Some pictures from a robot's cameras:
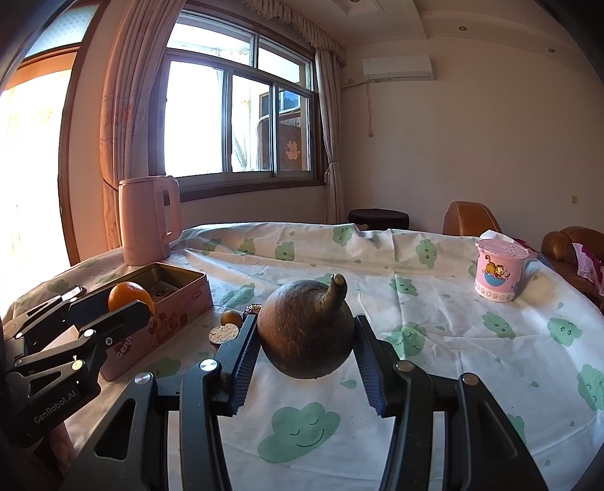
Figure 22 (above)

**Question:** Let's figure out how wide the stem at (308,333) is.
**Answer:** Just about 4.3 centimetres.

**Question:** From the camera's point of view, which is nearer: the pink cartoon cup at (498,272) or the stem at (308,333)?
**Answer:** I'd say the stem.

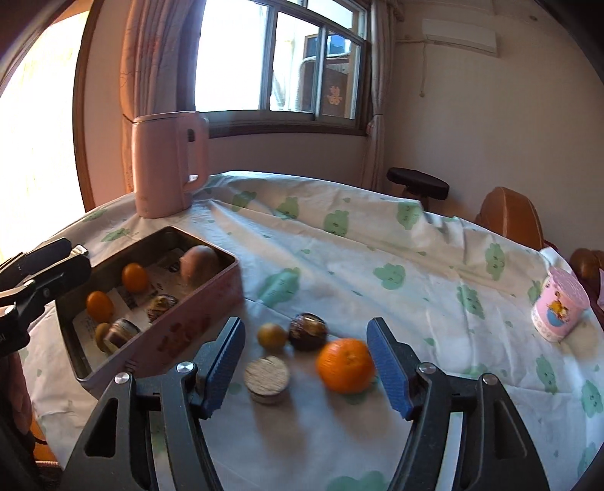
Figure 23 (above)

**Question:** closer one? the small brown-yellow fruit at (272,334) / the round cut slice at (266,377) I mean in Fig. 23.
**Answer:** I'd say the round cut slice.

